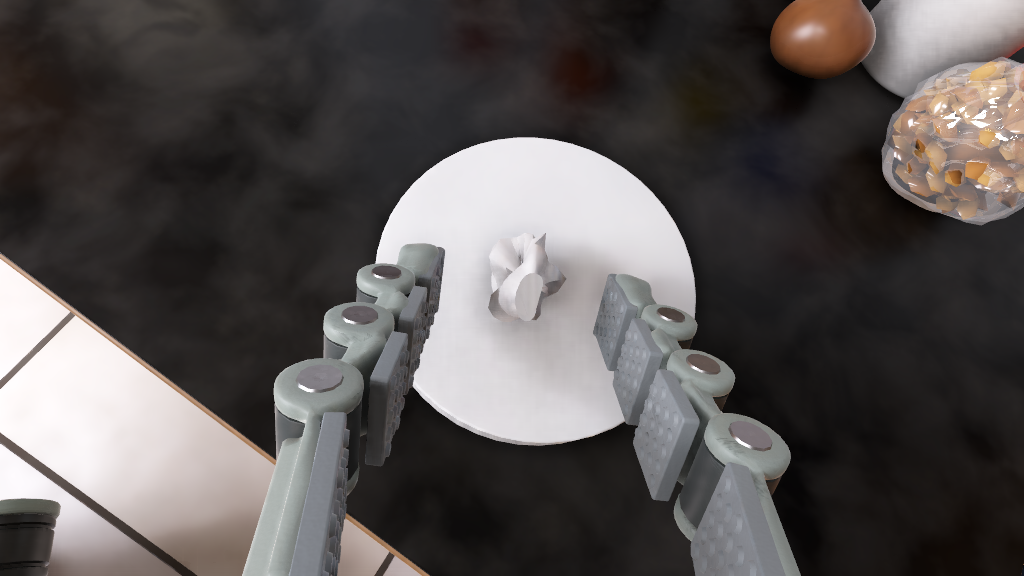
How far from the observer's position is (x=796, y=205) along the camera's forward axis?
25.6 centimetres

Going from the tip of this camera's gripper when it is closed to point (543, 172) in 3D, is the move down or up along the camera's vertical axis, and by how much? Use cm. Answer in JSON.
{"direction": "up", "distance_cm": 5.9}

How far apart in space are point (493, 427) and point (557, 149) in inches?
4.83

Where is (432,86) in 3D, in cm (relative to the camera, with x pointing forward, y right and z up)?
(25.5, -4.0, 10.1)

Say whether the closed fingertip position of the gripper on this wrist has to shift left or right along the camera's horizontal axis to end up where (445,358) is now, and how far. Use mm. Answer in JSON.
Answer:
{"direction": "left", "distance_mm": 28}

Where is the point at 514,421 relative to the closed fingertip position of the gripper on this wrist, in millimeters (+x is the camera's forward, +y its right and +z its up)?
(36, -2, -40)

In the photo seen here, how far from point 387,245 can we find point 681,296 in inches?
4.76

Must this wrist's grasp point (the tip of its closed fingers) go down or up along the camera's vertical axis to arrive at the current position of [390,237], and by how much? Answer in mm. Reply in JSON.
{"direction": "up", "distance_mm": 29}

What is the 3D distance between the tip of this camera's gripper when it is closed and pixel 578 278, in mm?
64

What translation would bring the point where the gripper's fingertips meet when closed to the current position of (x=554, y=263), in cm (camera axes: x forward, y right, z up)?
(5.9, 1.4, 1.9)

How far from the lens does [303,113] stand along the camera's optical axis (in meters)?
0.241

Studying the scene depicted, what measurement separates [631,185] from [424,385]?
12.3 centimetres

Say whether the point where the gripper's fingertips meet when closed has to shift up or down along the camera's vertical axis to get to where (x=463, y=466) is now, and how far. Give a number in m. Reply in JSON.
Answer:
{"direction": "down", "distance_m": 0.060}

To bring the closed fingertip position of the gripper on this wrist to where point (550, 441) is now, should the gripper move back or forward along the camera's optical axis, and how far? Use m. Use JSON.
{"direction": "forward", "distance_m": 0.035}

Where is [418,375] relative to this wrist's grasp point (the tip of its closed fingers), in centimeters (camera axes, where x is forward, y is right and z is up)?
(3.7, -3.7, -2.3)

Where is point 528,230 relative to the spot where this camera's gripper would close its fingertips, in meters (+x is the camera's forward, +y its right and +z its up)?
(0.062, 0.004, 0.033)

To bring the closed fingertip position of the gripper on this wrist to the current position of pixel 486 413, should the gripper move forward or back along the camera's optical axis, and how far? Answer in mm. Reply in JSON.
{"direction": "forward", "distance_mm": 36}

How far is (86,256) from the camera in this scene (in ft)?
0.680

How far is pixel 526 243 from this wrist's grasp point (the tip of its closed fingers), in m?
0.042

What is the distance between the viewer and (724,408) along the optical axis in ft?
0.710
